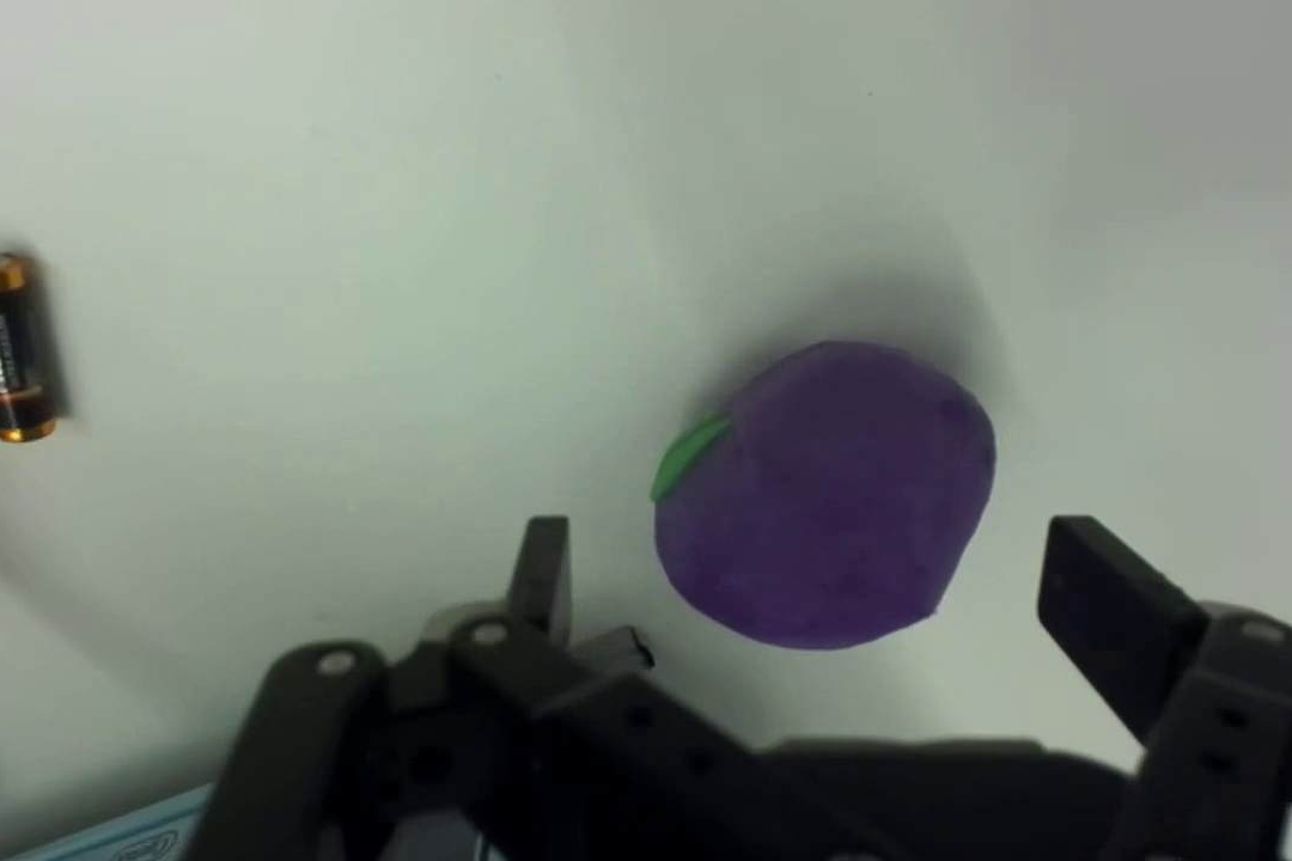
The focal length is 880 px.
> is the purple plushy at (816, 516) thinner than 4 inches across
Yes.
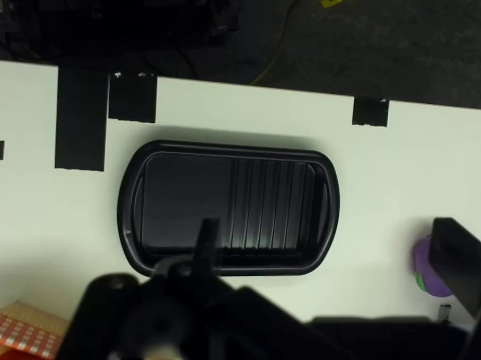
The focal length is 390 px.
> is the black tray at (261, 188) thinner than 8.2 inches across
Yes.
